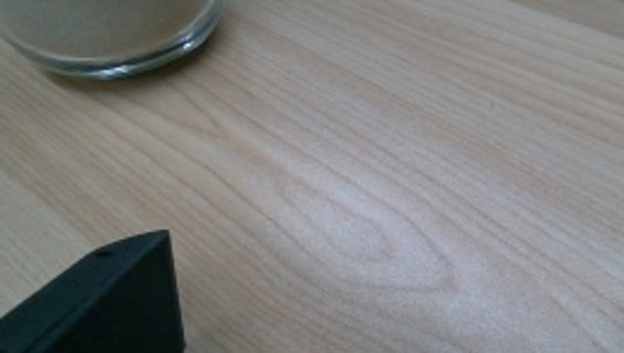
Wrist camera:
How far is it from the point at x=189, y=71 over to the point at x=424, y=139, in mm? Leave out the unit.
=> 85
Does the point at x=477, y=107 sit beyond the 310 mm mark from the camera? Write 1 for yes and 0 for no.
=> 0
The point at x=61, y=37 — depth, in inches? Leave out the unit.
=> 6.9
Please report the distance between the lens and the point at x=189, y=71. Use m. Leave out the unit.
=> 0.189
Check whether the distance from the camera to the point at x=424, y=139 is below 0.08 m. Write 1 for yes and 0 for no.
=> 0
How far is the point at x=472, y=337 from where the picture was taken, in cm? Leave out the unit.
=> 11.5
